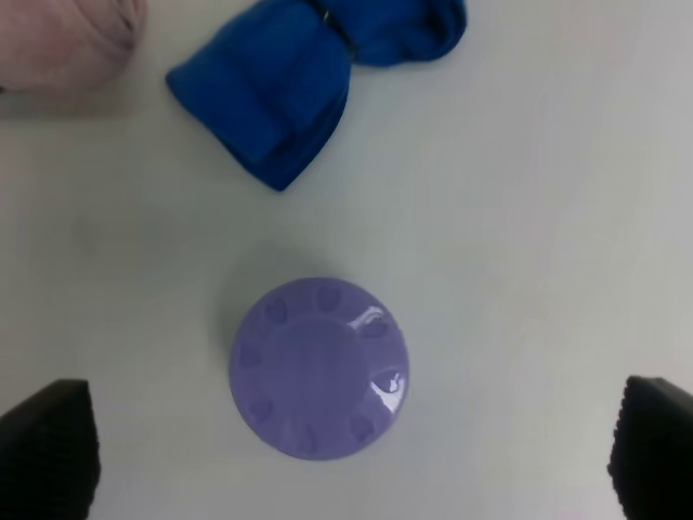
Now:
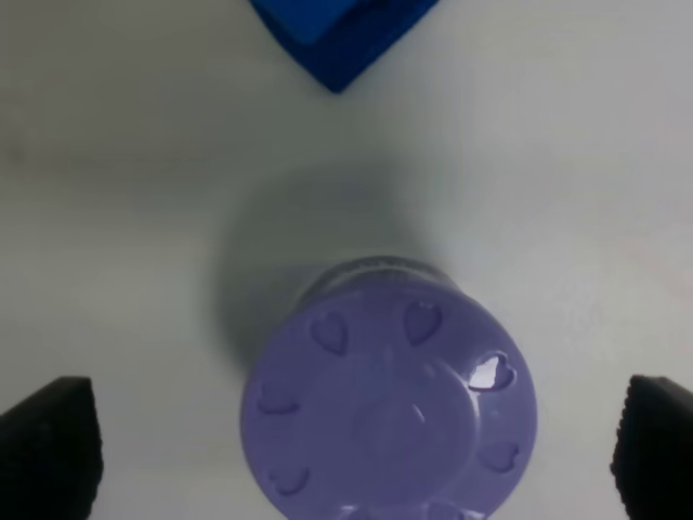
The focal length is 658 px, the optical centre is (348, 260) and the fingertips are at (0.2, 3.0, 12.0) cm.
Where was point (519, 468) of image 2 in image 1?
[400, 391]
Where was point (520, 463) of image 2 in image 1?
[401, 387]
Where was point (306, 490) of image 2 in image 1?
[271, 416]
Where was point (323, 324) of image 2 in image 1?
[272, 306]
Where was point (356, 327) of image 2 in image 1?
[291, 305]
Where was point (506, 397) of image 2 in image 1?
[384, 339]
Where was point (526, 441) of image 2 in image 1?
[402, 370]
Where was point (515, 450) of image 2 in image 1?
[395, 376]
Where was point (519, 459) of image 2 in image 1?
[400, 384]
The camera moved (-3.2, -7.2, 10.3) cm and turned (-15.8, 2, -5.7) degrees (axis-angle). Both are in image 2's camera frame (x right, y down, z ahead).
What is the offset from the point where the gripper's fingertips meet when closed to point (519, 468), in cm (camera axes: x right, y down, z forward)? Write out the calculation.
Match in image 1: (400, 391)
Lens distortion: small
With the camera's turn undone = (400, 391) rotated by (15.8, -2, 5.7) degrees = (372, 211)
Shift in y = 211 - 468 = -257 px
Pixels from centre = 211 - 260 = -49 px
Depth = (focal length * move down - pixels from centre * move ahead) / shift = (658 * (-7.2) - (-49) * 10.3) / (-257) = (-4737.6 - (-504.7)) / (-257) = -4232.9 / (-257) = 16.5 cm
Right of the camera = (x - centre x) * depth / focal length = (519 - 348) * 16.5 / 658 = 4.3 cm
Down from the camera = (y - centre y) * depth / focal length = (468 - 260) * 16.5 / 658 = 5.2 cm
From the fingertips = (right, down, depth) - fingertips = (4.3, 5.2, 16.5) - (0.2, 3.0, 12.0) = (4.1, 2.2, 4.5) cm
Between the fingers? no
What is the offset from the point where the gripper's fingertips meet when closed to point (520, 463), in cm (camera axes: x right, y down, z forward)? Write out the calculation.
Match in image 1: (401, 387)
Lens distortion: small
With the camera's turn undone = (401, 387) rotated by (15.8, -2, 5.7) degrees = (374, 207)
Shift in y = 207 - 463 = -256 px
Pixels from centre = 207 - 260 = -53 px
Depth = (focal length * move down - pixels from centre * move ahead) / shift = (658 * (-7.2) - (-53) * 10.3) / (-256) = (-4737.6 - (-545.9)) / (-256) = -4191.7 / (-256) = 16.4 cm
Right of the camera = (x - centre x) * depth / focal length = (520 - 348) * 16.4 / 658 = 4.3 cm
Down from the camera = (y - centre y) * depth / focal length = (463 - 260) * 16.4 / 658 = 5.1 cm
From the fingertips = (right, down, depth) - fingertips = (4.3, 5.1, 16.4) - (0.2, 3.0, 12.0) = (4.1, 2.1, 4.4) cm
Between the fingers? no
